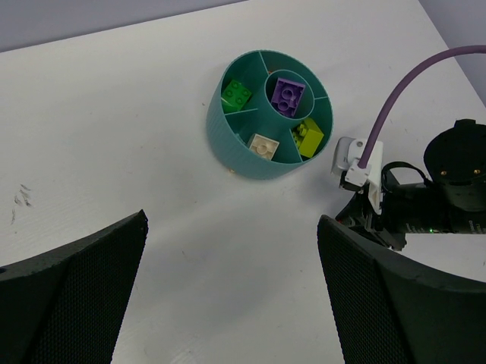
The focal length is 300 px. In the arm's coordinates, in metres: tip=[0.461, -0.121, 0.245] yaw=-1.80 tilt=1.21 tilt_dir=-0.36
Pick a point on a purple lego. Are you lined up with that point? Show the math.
Purple lego: at (287, 94)
Spot straight below the gripper: (176, 252)
Offset right in the picture: about 0.099 m
Offset up in the picture: about 0.172 m
Picture right, in the arm's axes = (cos(yaw), sin(yaw)) = (cos(-1.80), sin(-1.80)) = (-0.227, -0.974)
Picture up, in the arm's axes = (-sin(yaw), cos(yaw)) = (0.974, -0.227)
Move = offset right * picture right + offset up * picture up = 0.099 * (-0.227, -0.974) + 0.172 * (0.974, -0.227) = (0.145, -0.135) m
Goal = tip + move = (0.461, -0.121) + (0.145, -0.135) = (0.606, -0.256) m
Length of the move = sqrt(0.145^2 + (-0.135)^2) = 0.198 m
Lined up (within 0.02 m)? 0.198 >= 0.02, so no
